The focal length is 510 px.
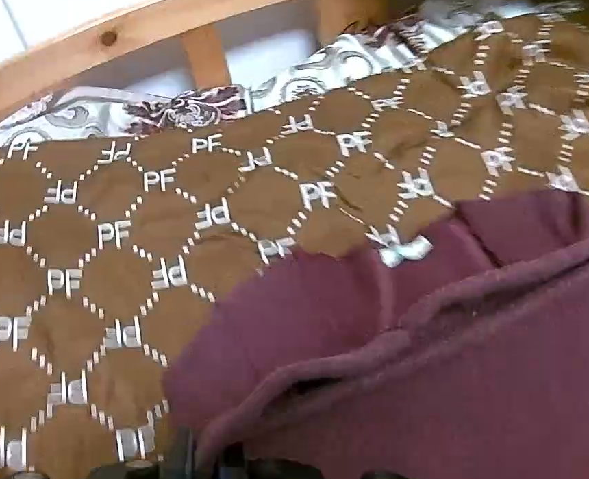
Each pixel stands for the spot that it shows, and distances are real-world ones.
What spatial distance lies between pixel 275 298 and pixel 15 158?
0.310 meters

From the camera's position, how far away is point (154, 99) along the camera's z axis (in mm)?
626

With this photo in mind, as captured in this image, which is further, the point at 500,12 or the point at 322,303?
the point at 500,12

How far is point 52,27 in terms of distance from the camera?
56.8cm

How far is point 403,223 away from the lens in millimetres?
472

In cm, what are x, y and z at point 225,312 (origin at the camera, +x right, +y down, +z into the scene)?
(-5.7, 6.1, 42.0)

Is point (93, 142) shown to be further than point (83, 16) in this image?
No

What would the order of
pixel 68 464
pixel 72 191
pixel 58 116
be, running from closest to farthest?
pixel 68 464 → pixel 72 191 → pixel 58 116

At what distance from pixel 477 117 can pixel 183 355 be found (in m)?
0.387

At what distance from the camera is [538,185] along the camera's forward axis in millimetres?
473

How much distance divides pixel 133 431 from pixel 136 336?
90 millimetres

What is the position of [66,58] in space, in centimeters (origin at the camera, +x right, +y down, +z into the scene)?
(-26.1, -22.8, 54.2)

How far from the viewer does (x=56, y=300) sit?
412mm

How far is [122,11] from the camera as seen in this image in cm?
54.5

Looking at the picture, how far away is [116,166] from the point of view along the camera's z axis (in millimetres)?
513

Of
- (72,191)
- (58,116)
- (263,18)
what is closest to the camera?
(72,191)

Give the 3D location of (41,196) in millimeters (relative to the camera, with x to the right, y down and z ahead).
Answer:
(-253, -50, 470)

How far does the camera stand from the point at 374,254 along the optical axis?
44.7cm

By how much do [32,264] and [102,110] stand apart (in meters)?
0.234

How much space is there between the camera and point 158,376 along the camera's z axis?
393 mm

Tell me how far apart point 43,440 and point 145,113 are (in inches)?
15.87

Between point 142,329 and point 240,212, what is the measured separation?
143 millimetres

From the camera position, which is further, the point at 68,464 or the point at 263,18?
the point at 263,18
